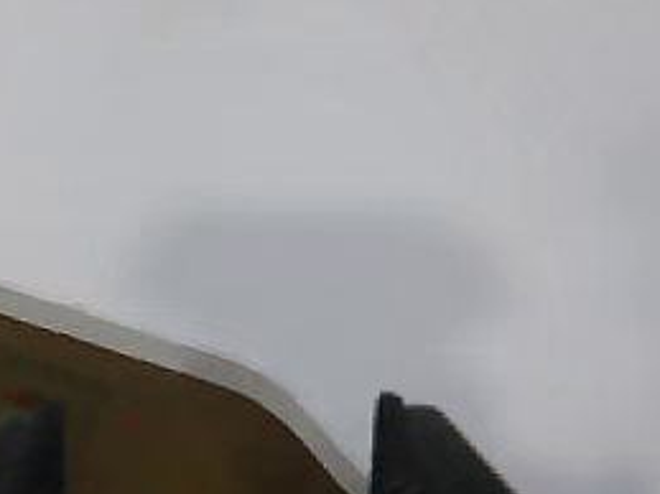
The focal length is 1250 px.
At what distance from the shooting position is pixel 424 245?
1.179ft

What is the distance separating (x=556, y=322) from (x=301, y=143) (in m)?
0.09

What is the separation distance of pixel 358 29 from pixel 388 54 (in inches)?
0.57

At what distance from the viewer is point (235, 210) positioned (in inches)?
14.17

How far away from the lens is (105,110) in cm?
37.6

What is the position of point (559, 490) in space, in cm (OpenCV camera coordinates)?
(5.7, 6.1, 32.0)

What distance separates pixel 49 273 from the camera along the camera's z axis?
0.34 m

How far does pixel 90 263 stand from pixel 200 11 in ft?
0.34

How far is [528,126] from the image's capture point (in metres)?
0.39

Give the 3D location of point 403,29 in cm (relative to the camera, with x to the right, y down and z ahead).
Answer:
(2.4, -7.1, 40.9)

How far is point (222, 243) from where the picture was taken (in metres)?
0.35

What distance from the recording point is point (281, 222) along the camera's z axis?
14.13 inches

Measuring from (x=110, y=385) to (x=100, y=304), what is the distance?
851mm

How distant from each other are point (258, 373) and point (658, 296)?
0.377 ft

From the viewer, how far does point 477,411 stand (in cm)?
33.1

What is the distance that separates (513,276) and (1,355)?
0.90 m

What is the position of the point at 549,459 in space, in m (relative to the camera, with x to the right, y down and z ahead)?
(0.055, 0.054, 0.325)

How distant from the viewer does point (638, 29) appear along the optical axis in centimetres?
41.9
